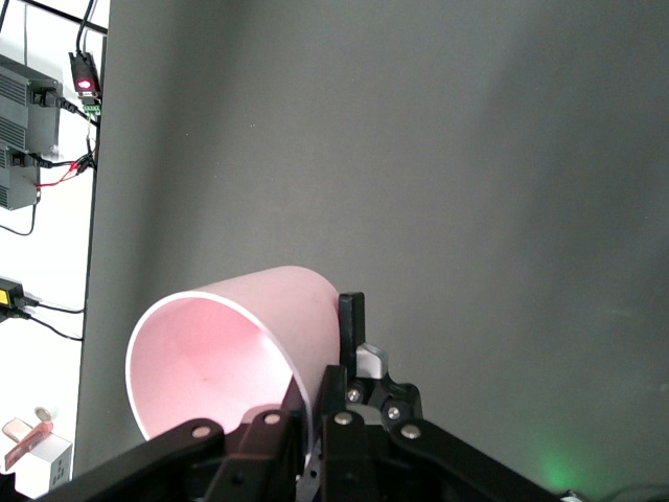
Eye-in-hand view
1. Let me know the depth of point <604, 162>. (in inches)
20.3
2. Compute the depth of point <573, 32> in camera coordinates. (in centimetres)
47.4
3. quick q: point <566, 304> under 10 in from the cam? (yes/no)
no
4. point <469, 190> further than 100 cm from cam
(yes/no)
no
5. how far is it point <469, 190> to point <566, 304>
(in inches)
8.8
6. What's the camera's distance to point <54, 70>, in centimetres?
62.5
